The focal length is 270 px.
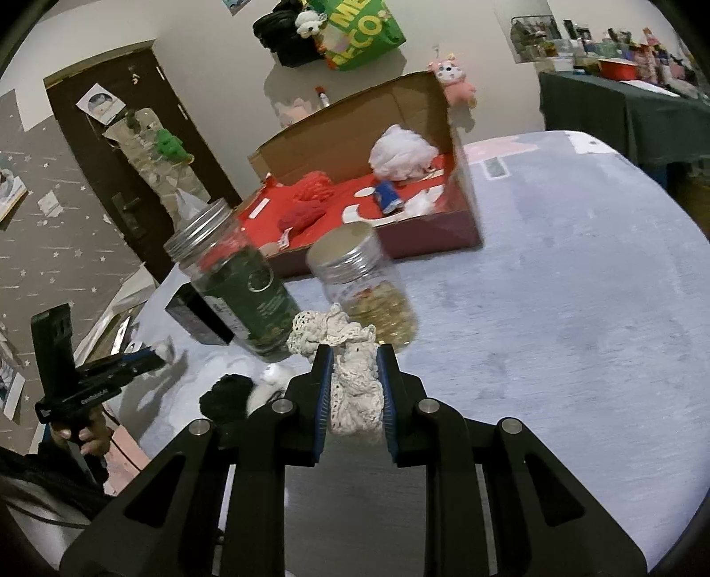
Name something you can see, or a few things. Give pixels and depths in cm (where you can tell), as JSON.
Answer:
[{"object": "cardboard box", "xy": [355, 120], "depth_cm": 38.8}, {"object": "clear jar", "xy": [366, 288]}, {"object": "dark green jar", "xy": [244, 288], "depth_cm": 17.9}, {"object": "blue roll", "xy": [388, 197], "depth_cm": 30.6}, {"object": "white mesh puff", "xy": [402, 153]}]

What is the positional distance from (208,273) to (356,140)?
1.164 feet

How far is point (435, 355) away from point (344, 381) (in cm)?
7.2

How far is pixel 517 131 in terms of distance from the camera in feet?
3.155

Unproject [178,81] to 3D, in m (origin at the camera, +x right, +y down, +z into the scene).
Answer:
(-1.100, -1.270, 1.099)

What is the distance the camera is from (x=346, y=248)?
13.7 centimetres

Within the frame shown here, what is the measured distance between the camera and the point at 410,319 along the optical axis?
170mm

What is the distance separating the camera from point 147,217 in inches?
41.91

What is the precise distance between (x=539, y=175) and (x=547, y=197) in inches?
2.06

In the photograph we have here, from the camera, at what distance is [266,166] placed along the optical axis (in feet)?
1.607

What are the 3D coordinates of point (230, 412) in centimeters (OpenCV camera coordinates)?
(-8.5, 9.1, 16.3)

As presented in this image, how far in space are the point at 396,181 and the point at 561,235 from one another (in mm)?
247

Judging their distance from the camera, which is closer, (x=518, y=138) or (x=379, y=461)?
(x=379, y=461)

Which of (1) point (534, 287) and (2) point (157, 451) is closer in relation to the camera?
(1) point (534, 287)

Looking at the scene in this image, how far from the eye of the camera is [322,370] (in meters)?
0.098

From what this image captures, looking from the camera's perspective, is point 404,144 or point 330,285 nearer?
point 330,285

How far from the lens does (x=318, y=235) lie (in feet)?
1.126

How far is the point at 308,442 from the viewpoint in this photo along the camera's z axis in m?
0.068
